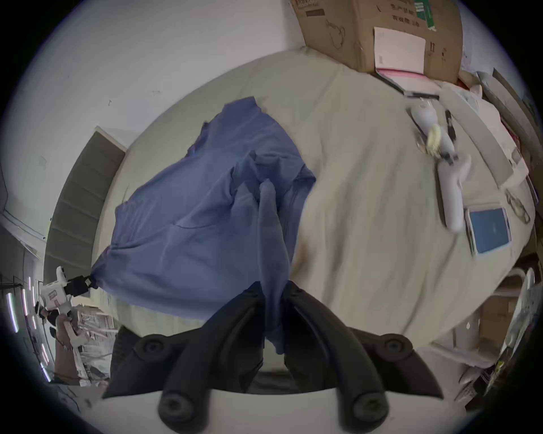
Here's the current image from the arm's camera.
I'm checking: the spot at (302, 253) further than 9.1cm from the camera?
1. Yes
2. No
1.
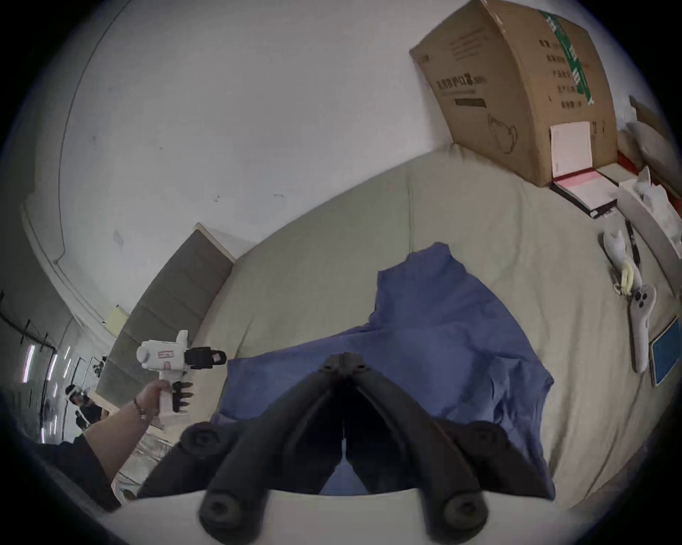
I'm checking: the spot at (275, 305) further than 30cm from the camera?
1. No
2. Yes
2.
